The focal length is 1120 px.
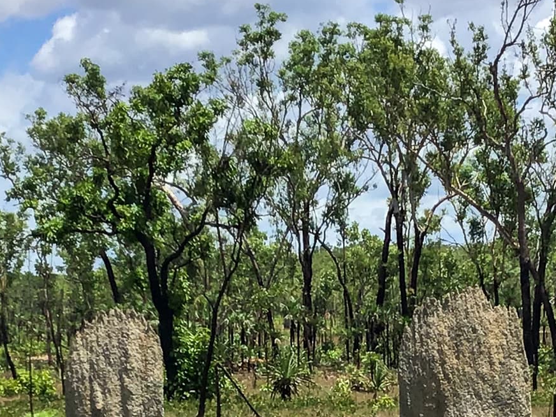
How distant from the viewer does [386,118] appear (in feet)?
122

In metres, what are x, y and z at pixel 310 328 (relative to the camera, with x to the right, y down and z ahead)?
(1.29, 4.71, 43.67)

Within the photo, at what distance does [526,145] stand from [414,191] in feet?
16.6

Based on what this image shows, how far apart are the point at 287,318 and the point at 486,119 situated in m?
11.0

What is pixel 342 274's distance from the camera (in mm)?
50122

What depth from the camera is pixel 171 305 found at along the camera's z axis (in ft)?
98.8

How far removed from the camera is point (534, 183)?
3846 cm

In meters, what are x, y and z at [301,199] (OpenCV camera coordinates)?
(0.91, -0.35, 43.43)

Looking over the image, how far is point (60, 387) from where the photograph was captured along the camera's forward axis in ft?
113

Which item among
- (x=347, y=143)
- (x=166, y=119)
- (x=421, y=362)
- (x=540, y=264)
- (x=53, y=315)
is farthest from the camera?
(x=53, y=315)

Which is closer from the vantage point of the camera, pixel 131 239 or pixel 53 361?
pixel 131 239

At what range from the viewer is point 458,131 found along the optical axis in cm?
3770

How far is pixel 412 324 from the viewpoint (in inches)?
651

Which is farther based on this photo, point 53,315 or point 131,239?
point 53,315

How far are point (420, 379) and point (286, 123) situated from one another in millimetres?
27997

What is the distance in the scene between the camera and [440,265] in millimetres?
49001

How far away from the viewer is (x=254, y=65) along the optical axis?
42973 mm

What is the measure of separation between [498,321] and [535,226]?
29768 mm

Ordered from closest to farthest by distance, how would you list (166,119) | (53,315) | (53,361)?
(166,119) → (53,361) → (53,315)

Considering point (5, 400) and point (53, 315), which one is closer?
point (5, 400)

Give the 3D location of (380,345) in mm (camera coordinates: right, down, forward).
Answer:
(5304, 7123, 57698)

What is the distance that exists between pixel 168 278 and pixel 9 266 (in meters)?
22.3

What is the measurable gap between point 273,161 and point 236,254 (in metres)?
7.74
